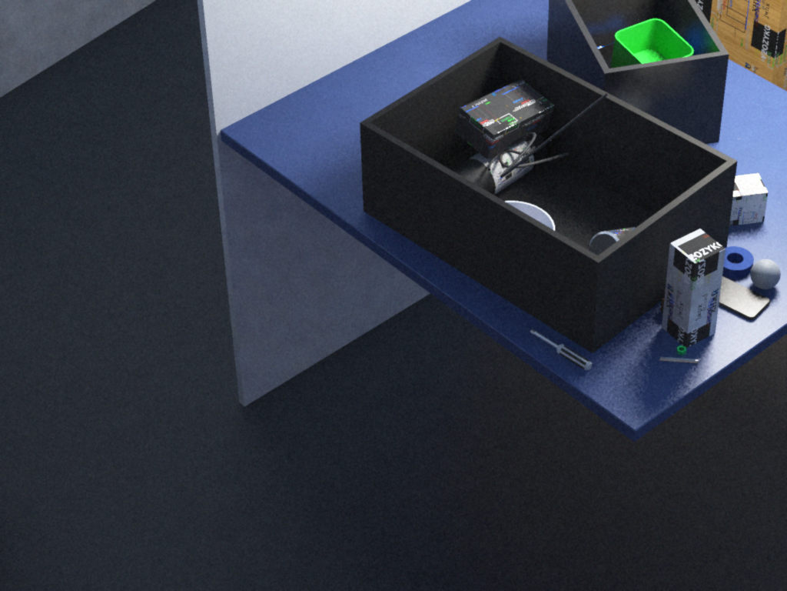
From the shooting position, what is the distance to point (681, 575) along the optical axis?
420.1cm

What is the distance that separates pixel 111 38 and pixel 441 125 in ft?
7.081

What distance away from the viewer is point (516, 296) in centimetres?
362.7

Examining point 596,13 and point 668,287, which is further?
point 596,13

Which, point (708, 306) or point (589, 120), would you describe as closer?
point (708, 306)

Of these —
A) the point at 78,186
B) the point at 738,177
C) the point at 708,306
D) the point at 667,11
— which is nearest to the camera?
the point at 708,306

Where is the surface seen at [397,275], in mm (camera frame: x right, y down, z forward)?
(10, -48, 4771)

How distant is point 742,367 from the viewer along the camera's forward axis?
467.9 cm

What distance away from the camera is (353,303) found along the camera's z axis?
15.437ft

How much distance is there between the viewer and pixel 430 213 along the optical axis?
3.698 m

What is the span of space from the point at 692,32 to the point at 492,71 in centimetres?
43.7

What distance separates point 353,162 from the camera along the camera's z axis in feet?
13.064

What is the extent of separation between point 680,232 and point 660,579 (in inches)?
37.93

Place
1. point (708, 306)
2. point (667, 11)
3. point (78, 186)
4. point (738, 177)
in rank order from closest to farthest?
1. point (708, 306)
2. point (738, 177)
3. point (667, 11)
4. point (78, 186)

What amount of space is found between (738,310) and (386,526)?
3.576 feet

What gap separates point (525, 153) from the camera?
3.845m

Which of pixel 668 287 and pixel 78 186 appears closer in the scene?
pixel 668 287

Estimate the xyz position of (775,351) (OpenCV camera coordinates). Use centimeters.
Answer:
(93.3, 13.6, 471.9)

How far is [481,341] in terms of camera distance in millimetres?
4768

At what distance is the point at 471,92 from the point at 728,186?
593 millimetres

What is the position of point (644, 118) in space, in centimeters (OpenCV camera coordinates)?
(48.3, -34.1, 371.1)

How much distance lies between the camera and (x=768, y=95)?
162.48 inches

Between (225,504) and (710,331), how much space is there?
1332mm
